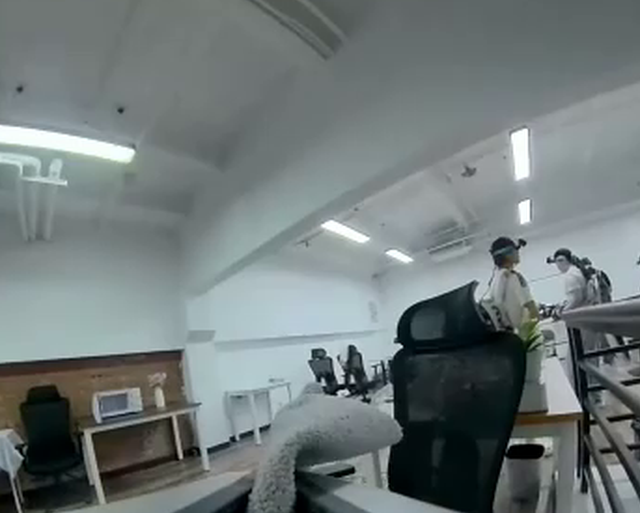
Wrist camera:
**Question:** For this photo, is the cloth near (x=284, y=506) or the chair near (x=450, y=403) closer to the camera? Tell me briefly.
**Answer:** That would be the cloth.

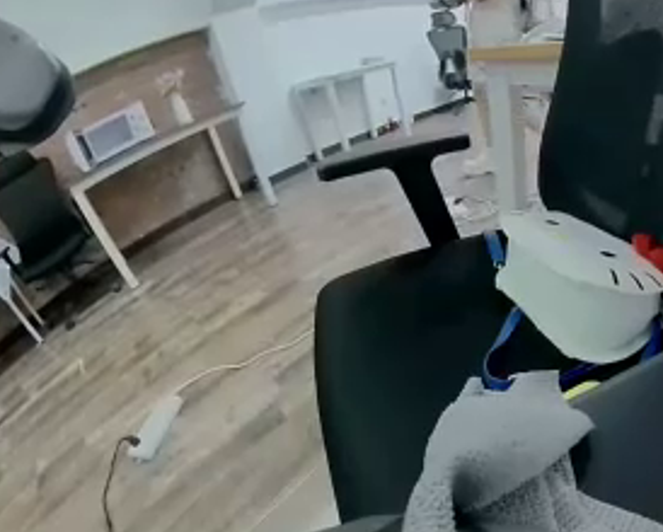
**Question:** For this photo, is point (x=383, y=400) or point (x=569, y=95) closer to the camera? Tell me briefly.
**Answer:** That would be point (x=383, y=400).

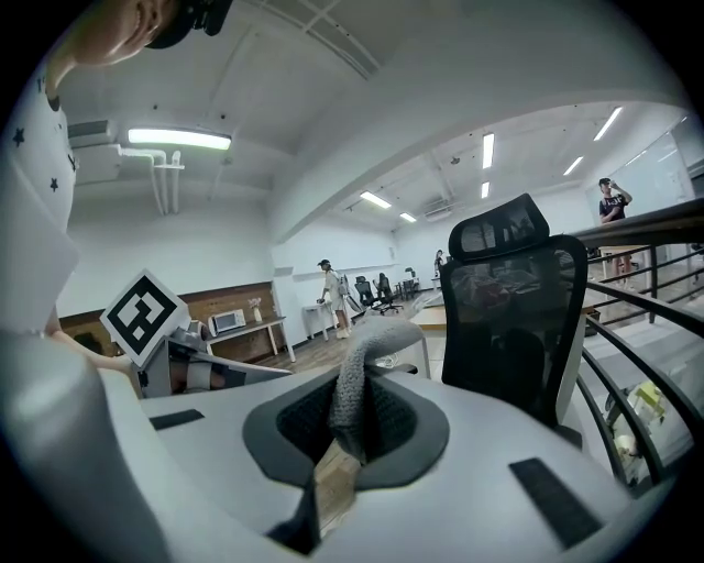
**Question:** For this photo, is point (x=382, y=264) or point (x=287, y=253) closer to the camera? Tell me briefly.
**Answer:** That would be point (x=287, y=253).

